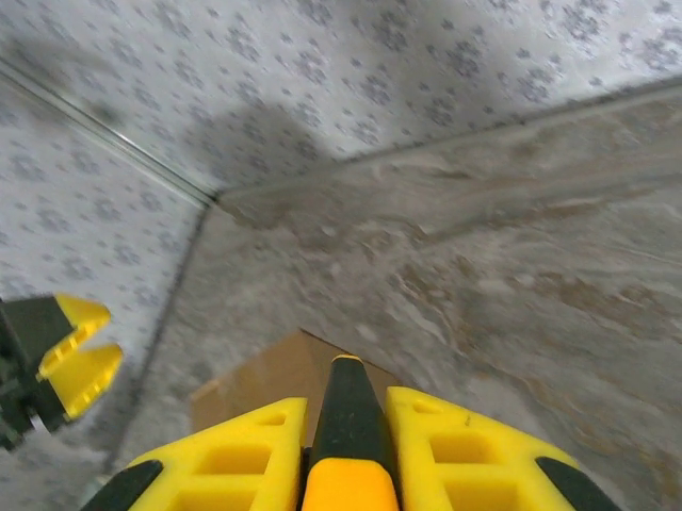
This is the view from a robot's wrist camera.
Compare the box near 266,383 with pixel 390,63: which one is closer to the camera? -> the box near 266,383
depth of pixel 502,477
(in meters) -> 0.061 m
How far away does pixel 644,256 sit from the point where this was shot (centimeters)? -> 36.2 cm
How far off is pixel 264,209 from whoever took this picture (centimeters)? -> 73.5 cm
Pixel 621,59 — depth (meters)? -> 0.415 m
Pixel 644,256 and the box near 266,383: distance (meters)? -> 0.341 m
